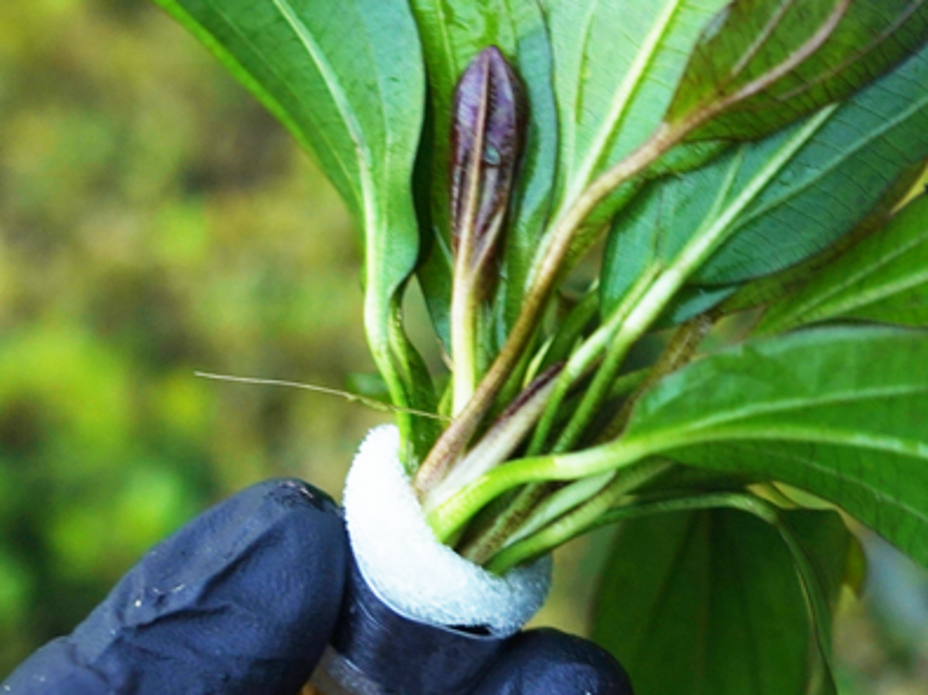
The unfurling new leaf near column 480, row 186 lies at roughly 8.8 inches from the camera.
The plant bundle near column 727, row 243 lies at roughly 8.8 inches from the camera.
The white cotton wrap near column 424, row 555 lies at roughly 8.6 inches from the camera.
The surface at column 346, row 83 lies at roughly 9.1 inches from the camera.
